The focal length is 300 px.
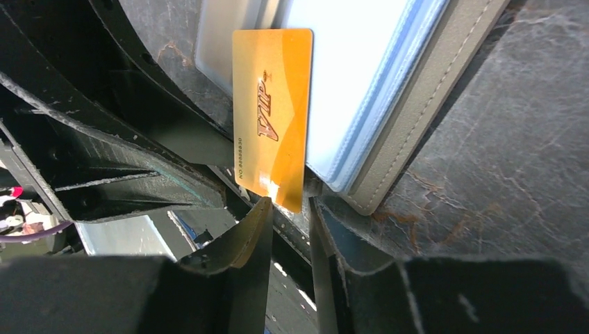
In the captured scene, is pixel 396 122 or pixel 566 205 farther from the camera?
pixel 396 122

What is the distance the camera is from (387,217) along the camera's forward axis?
0.127 m

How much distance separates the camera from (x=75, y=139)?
0.463 feet

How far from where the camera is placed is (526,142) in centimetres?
8.8

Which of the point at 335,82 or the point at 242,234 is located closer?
the point at 242,234

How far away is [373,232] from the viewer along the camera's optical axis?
0.133 m

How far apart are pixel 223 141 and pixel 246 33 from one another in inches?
2.45

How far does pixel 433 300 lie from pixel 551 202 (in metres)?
0.083

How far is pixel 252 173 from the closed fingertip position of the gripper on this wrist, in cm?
3.2

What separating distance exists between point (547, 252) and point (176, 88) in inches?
7.18

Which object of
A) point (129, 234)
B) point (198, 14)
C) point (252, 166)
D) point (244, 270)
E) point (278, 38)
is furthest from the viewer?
point (129, 234)

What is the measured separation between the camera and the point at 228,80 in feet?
0.572

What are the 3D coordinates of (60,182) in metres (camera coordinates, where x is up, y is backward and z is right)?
(-0.007, -0.144, -0.113)

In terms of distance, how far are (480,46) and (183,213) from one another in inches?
10.04

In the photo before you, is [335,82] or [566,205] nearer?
[566,205]

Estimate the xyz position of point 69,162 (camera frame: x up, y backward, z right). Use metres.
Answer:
(0.003, -0.148, -0.112)

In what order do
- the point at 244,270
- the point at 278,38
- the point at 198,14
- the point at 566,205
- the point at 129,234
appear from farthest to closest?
the point at 129,234 > the point at 198,14 > the point at 278,38 > the point at 566,205 > the point at 244,270

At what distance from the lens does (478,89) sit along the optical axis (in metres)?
0.094

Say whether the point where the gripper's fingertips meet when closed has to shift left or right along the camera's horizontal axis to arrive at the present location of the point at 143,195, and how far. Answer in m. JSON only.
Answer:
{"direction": "left", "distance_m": 0.078}

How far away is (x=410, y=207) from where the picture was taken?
0.118 meters

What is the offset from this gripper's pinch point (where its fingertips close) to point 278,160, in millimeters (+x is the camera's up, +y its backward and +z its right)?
(21, -1, -6)

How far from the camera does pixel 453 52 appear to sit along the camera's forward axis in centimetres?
9.5

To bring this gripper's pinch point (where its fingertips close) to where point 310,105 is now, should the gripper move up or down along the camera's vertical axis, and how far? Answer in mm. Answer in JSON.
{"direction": "up", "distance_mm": 44}

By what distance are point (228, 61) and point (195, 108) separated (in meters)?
0.033

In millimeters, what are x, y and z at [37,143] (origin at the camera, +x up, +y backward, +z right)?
(11, -133, -115)

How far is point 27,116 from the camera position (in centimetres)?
12.8

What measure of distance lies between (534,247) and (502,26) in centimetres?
6.7
